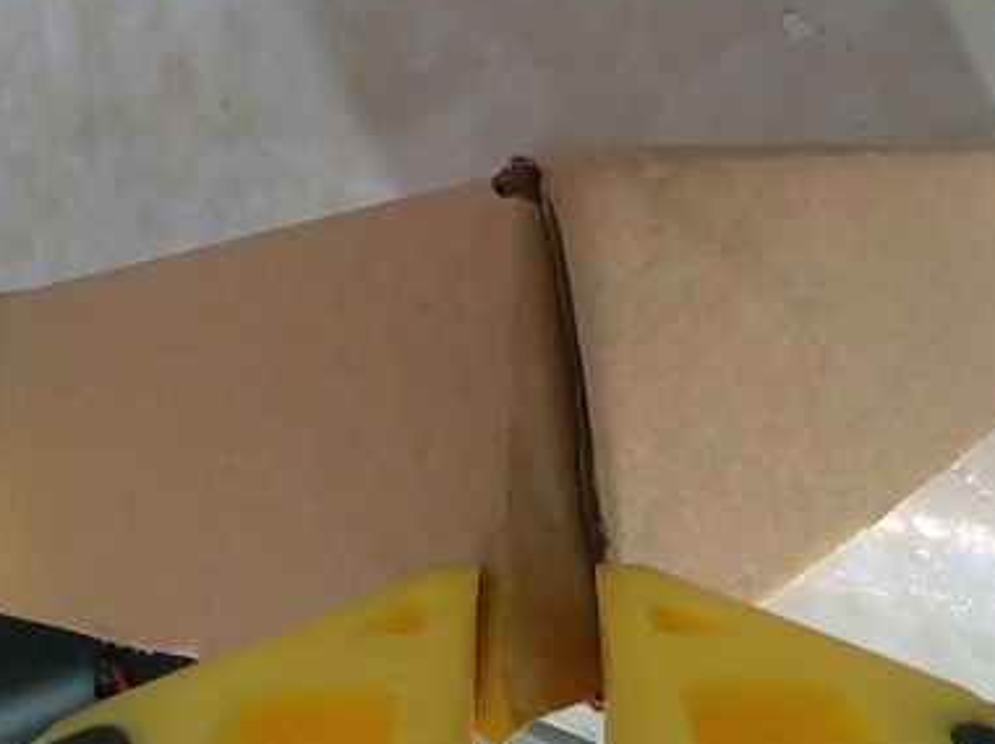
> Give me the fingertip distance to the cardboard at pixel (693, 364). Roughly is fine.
1 in.
